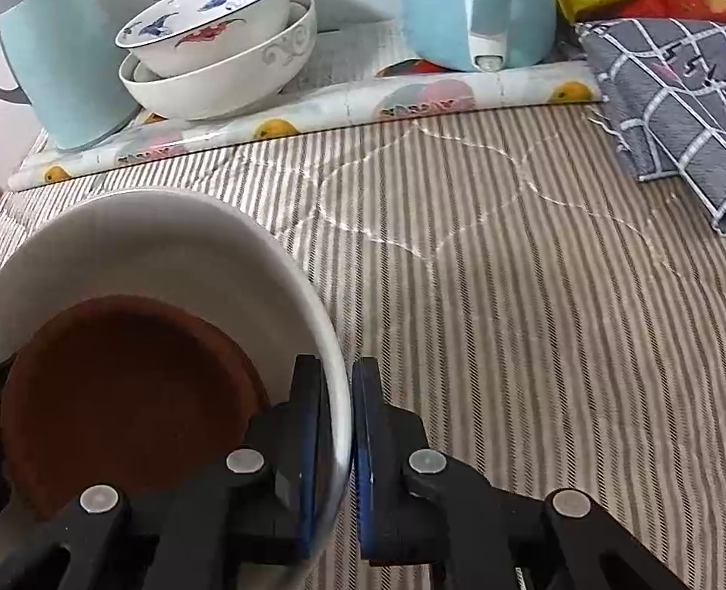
How far does the camera sit from the striped bed near x=591, y=310? Give it in inches.
Answer: About 10.0 in
Check which of the surface at x=710, y=260 and the surface at x=252, y=448 is farther from the camera.
Answer: The surface at x=710, y=260
Which one is closer to the lens, the surface at x=485, y=291 or the surface at x=74, y=48, in this image?
Answer: The surface at x=485, y=291
If I'm looking through this camera, how far away is the surface at x=20, y=250? Give it in inches.
Answer: About 4.5 in
Depth of the surface at x=262, y=320 from the viewer? Give it in inches.
Answer: About 5.0 in
please estimate depth for the surface at x=48, y=76
Give it in inches.
Answer: About 13.8 in
